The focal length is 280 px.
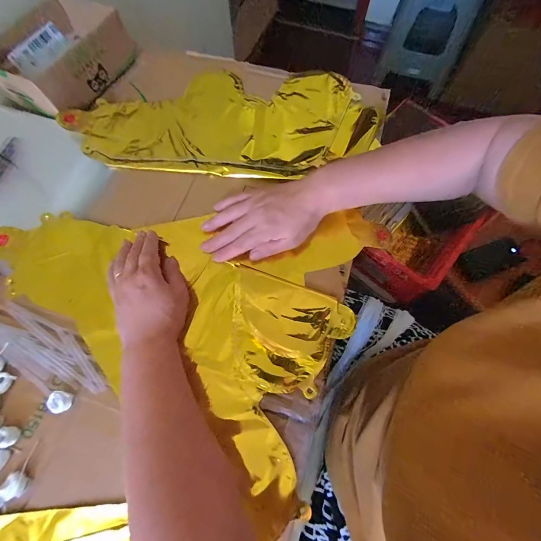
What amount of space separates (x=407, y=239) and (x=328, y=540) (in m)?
0.687

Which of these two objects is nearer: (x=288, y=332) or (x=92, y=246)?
(x=288, y=332)

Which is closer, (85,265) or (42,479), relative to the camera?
(42,479)

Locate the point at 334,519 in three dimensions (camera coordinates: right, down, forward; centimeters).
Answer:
(9.6, 37.2, 41.5)

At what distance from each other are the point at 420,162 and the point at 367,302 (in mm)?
330

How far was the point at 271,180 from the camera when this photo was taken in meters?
0.395

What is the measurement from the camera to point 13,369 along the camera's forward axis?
31.3cm

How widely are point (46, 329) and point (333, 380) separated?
1.406 ft

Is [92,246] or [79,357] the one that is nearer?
[79,357]

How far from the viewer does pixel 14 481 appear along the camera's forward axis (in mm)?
278

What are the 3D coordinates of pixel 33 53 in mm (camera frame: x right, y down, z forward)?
(-395, -361, 461)

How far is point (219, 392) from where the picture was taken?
0.309 metres

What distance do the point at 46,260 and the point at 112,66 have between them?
356 millimetres

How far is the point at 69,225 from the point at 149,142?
0.170 m

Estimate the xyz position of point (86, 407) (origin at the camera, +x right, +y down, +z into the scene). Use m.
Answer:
(-0.202, 0.149, 0.304)

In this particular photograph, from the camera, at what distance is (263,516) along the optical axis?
0.886ft

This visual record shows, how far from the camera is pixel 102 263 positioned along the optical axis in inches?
14.30

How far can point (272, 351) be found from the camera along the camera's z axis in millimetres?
311

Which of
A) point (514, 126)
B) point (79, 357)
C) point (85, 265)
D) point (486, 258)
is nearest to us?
point (514, 126)

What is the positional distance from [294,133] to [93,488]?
51.8 cm

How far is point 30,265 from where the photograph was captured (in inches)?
13.75

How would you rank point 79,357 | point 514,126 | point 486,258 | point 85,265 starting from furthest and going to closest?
point 486,258
point 85,265
point 79,357
point 514,126

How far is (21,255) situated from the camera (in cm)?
35.2
